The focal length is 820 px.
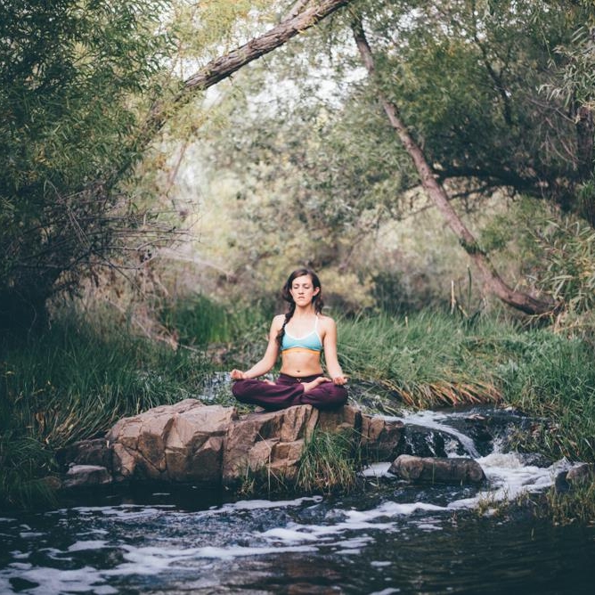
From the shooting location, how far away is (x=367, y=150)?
12500 mm

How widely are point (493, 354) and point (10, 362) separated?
19.6 ft

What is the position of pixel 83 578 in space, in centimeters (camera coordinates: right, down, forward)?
(-119, 156, 454)

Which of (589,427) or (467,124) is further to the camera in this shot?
(467,124)

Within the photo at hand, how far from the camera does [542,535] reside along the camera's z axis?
5117 millimetres

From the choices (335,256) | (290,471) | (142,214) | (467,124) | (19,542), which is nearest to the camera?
(19,542)

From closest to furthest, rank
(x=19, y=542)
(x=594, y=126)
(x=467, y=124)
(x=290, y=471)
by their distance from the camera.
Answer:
(x=19, y=542), (x=290, y=471), (x=594, y=126), (x=467, y=124)

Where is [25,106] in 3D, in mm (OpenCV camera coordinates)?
(-2350, -1650, 7059)

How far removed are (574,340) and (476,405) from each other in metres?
1.39

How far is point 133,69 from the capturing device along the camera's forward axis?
321 inches

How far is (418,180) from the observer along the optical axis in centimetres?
1316

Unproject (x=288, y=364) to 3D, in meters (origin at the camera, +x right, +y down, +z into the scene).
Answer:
(-0.08, 0.59, 7.19)

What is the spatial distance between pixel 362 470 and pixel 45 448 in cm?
268

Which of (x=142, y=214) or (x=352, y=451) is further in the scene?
(x=142, y=214)

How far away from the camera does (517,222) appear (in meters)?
12.5

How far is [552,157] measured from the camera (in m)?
11.6

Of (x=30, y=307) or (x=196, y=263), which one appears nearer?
(x=30, y=307)

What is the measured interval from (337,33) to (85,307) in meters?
5.88

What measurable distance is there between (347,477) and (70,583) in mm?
2567

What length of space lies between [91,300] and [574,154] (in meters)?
6.62

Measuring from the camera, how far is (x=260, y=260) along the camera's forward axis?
1522 centimetres

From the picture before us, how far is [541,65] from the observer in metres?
11.2

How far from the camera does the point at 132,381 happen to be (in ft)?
26.5
